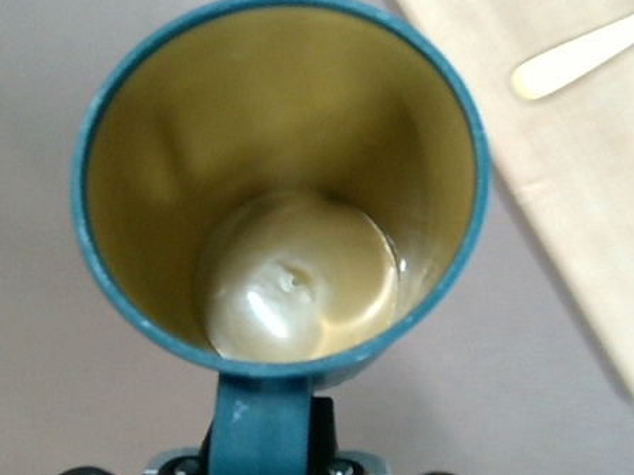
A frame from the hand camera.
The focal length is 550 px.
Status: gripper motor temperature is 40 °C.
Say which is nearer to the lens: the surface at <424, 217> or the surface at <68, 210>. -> That would be the surface at <424, 217>.
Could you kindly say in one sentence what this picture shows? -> The picture shows a view down into a blue-rimmed mug with a tan inside, held by its handle above a greyish surface beside a light wooden board.
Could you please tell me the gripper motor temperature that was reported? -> The gripper motor temperature is 40 °C.
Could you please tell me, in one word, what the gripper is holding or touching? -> Mug
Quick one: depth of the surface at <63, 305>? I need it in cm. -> Approximately 34.5 cm.
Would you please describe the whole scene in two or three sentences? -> A blue mug with a yellowish-tan interior is seen from above, with its handle at the gripper near the bottom of the view. Below it is a plain greyish surface. To the right is a light wooden board with the rounded end of a pale, handle-like object on it.
